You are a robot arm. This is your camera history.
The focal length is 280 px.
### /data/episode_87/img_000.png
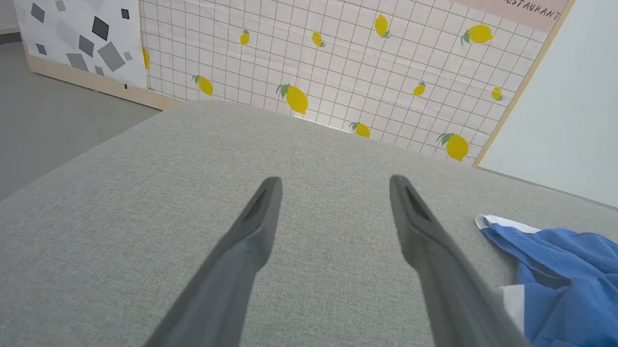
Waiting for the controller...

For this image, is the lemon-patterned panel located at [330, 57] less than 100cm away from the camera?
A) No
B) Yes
B) Yes
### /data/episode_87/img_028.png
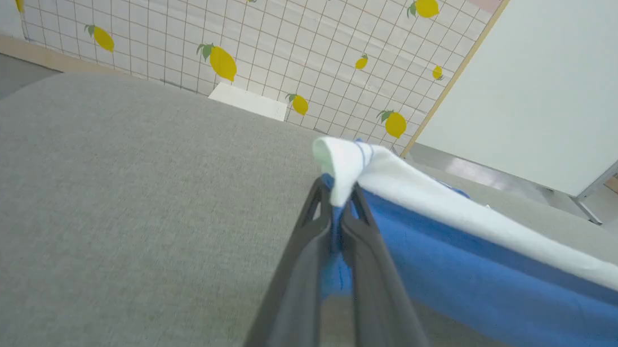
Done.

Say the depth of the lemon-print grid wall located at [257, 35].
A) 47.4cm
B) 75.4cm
B) 75.4cm
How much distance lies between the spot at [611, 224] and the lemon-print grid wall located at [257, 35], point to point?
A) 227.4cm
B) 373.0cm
A) 227.4cm
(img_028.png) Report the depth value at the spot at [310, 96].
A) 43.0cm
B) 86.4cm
B) 86.4cm
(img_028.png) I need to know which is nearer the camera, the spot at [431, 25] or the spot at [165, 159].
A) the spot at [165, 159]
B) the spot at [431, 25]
A) the spot at [165, 159]
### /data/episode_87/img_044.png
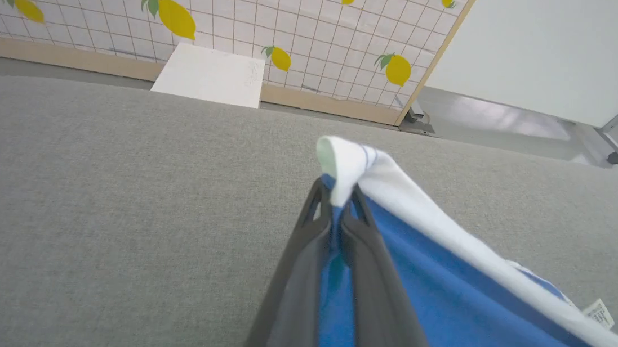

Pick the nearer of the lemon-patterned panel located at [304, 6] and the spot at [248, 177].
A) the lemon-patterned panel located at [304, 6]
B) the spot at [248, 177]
B) the spot at [248, 177]
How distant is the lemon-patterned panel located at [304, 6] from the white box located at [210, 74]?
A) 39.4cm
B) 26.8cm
B) 26.8cm
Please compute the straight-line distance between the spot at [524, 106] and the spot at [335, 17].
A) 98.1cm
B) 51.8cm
A) 98.1cm
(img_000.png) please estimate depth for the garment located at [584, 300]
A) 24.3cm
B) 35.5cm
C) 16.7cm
C) 16.7cm
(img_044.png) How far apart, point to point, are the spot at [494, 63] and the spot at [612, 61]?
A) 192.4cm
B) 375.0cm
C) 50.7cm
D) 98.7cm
C) 50.7cm
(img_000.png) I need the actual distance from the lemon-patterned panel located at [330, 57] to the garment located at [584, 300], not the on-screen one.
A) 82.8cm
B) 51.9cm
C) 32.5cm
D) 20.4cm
A) 82.8cm
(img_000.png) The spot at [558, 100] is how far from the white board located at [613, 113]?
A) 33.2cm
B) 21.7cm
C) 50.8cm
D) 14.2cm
B) 21.7cm
